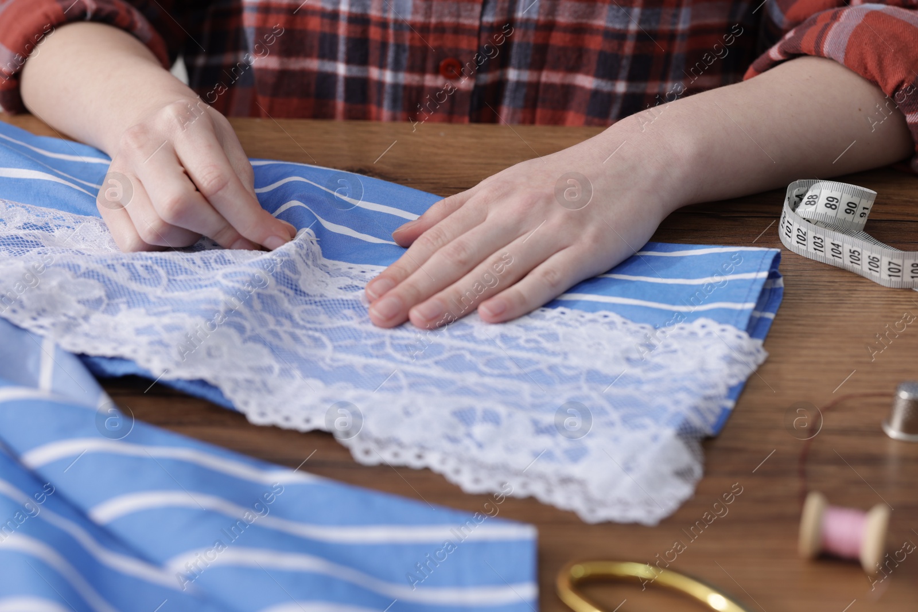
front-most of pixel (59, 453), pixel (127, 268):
Pixel (59, 453).
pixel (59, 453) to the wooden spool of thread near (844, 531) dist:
34.5 cm.
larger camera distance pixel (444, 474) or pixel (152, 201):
Pixel (152, 201).
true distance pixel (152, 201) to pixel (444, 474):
26.2 cm.
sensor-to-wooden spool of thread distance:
43.8 cm.
